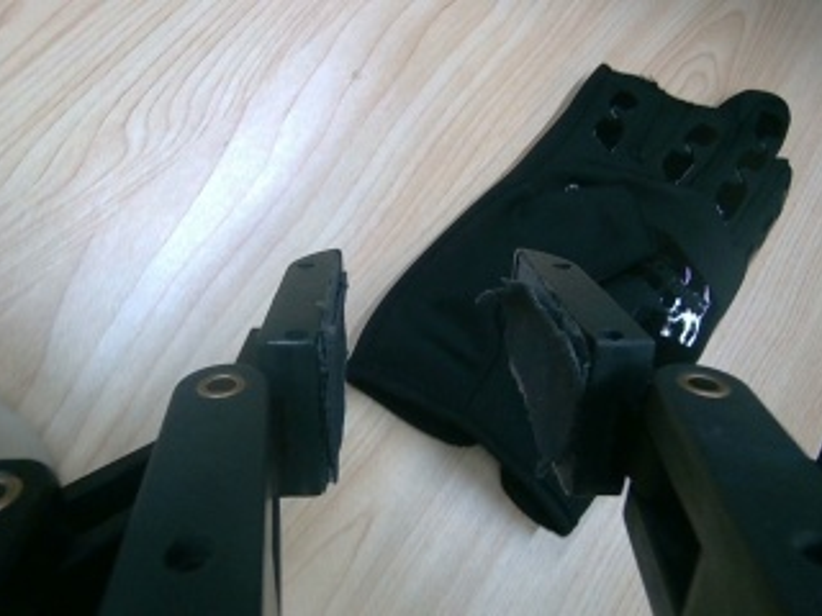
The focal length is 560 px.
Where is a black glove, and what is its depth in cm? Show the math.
Location: (646, 188)
Edge pixels: (492, 189), (704, 343)
Size in pixels = √((704 − 492)² + (343 − 189)²) = 262 px
Real size ≈ 10.0 cm
Depth = focal length × real size ÷ size in pixels = 560 × 10.0 ÷ 262 = 21.4 cm
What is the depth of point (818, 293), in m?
0.232
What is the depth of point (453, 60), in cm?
24.4
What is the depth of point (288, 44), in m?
0.234
